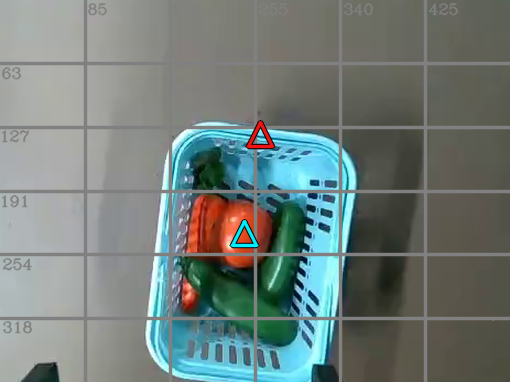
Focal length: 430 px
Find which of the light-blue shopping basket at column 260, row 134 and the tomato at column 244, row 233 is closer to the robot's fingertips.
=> The light-blue shopping basket is the closer one.
